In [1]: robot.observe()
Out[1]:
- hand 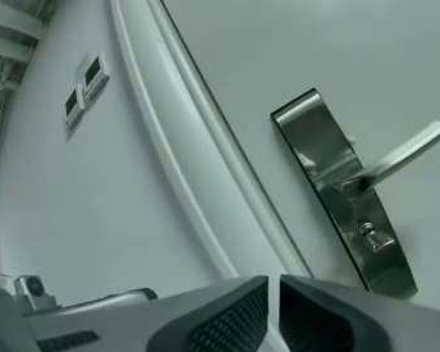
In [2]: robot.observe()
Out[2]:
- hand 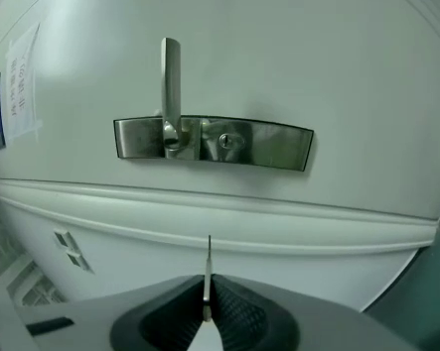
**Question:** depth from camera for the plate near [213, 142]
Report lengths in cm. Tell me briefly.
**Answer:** The depth is 23cm.

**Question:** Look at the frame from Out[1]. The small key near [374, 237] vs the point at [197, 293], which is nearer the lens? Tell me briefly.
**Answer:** Looks like the point at [197, 293].

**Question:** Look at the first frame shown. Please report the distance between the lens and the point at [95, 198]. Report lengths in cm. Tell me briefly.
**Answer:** 43cm, roughly.

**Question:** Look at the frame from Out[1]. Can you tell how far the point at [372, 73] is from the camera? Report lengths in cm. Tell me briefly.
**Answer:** Looks like 18cm.

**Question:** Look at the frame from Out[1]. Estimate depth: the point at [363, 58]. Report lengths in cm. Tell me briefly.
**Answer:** Somewhere near 19cm.

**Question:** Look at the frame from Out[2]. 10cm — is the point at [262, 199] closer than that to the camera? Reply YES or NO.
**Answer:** NO

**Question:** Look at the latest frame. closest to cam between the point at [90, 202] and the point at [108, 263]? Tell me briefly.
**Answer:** That would be the point at [90, 202].

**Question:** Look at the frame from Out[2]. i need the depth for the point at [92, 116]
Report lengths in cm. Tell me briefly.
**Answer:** Estimated at 22cm.

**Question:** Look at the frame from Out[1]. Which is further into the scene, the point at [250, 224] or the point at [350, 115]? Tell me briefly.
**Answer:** Farther: the point at [250, 224]

